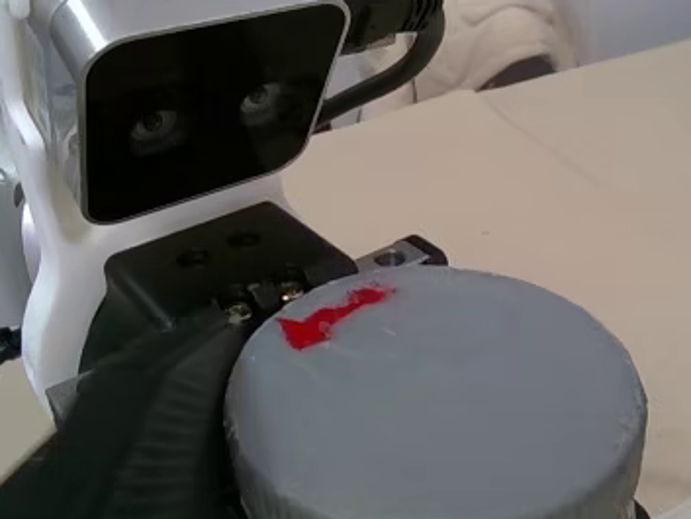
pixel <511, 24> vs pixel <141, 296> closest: Pixel <141, 296>
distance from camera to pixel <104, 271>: 0.143 m
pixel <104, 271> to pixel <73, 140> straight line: 0.035 m
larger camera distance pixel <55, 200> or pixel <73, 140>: Pixel <55, 200>
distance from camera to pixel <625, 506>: 0.080 m
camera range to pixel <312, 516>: 0.075 m
